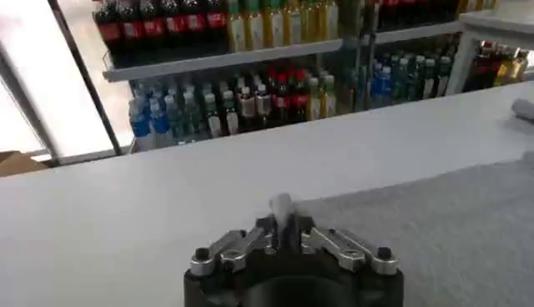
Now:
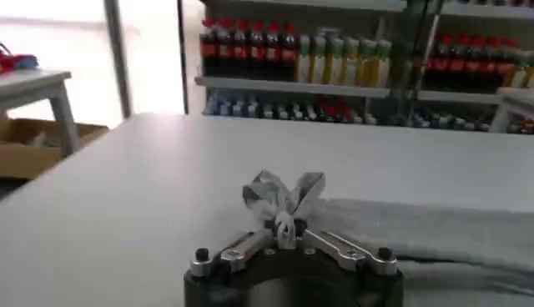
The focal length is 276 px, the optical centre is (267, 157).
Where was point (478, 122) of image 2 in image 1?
[438, 56]
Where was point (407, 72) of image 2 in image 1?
[360, 14]
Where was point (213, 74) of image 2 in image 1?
[125, 64]
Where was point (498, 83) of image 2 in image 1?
[454, 6]
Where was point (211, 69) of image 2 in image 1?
[121, 58]
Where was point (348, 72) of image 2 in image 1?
[292, 26]
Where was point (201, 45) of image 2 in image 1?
[98, 27]
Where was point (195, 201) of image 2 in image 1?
out of view
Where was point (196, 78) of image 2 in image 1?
[105, 73]
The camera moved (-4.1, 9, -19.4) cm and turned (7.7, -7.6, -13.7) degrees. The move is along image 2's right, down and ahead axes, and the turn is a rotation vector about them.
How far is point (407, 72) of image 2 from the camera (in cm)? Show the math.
In image 1: (360, 14)
Lens distortion: small
Corrected for the turn = (360, 14) rotated by (-7.7, 7.6, 13.7) degrees = (424, 81)
Parallax in x = 424 − 407 = 17 px
Pixels from centre = 424 − 267 = 157 px
Depth = (focal length × move right − pixels from centre × move ahead) ÷ parallax = (276 × (-4.1) − 157 × (-19.4)) ÷ 17 = (-1131.6 − (-3045.8)) ÷ 17 = 1914.2 ÷ 17 = 112.6 cm
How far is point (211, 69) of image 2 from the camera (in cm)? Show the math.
In image 1: (121, 58)
Lens distortion: small
Corrected for the turn = (121, 58) rotated by (-7.7, 7.6, 13.7) degrees = (190, 78)
Parallax in x = 190 − 211 = -21 px
Pixels from centre = 190 − 267 = -77 px
Depth = (focal length × move right − pixels from centre × move ahead) ÷ parallax = (276 × (-4.1) − (-77) × (-19.4)) ÷ (-21) = (-1131.6 − 1493.8) ÷ (-21) = -2625.4 ÷ (-21) = 125.0 cm
